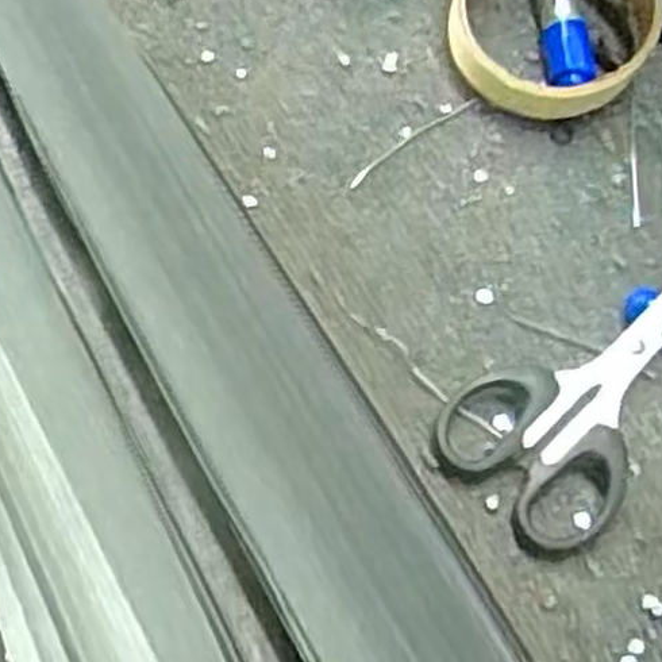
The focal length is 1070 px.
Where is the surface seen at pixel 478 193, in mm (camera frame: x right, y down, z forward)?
(61, -58, 460)

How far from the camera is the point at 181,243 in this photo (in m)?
0.411

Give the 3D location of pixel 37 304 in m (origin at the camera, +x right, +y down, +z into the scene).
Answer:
(-0.109, -0.010, 0.389)

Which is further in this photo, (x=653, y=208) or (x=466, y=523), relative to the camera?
(x=653, y=208)

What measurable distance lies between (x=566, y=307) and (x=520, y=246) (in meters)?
0.031

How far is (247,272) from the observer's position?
1.365ft

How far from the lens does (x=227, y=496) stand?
375 mm

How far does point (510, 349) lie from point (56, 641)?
0.229 meters

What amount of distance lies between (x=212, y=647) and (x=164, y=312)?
0.122 metres

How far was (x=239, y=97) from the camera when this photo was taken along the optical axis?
1.533 feet

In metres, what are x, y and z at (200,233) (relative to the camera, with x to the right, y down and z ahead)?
(-0.051, -0.039, 0.418)

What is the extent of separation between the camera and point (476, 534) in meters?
0.401

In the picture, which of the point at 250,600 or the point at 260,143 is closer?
the point at 250,600

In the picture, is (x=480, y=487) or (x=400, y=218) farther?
(x=400, y=218)

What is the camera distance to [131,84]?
0.447m

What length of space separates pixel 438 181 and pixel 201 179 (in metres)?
0.100

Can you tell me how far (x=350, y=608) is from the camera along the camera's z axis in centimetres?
35.9

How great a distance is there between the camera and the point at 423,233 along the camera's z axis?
44.9 cm

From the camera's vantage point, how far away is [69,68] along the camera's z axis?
0.434m

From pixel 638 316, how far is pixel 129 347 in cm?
19.7

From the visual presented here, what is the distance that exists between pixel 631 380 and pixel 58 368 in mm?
215
